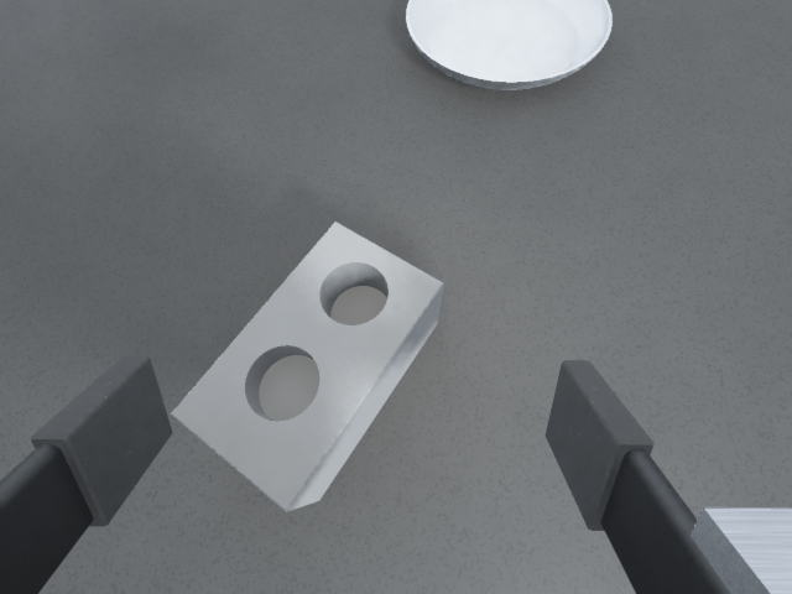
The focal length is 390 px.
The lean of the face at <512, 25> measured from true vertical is 90°.
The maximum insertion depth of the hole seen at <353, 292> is 2 cm.
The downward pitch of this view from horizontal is 66°.
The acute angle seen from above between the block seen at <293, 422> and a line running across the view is 56°.
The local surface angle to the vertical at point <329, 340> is 90°.
